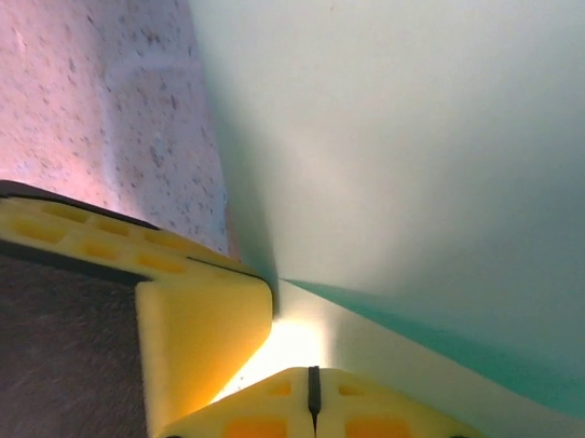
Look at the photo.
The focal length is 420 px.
Quick one: depth of the paper near 427,133? Answer in a sentence.
It's about 6.9 cm away.
Which one's nearer, pixel 63,112 or pixel 228,343? Answer in a sentence.
Pixel 228,343 is closer to the camera.
Please estimate how far pixel 122,433 lies from the paper near 427,133. Tell me briefly.
Roughly 7.6 cm in a straight line.
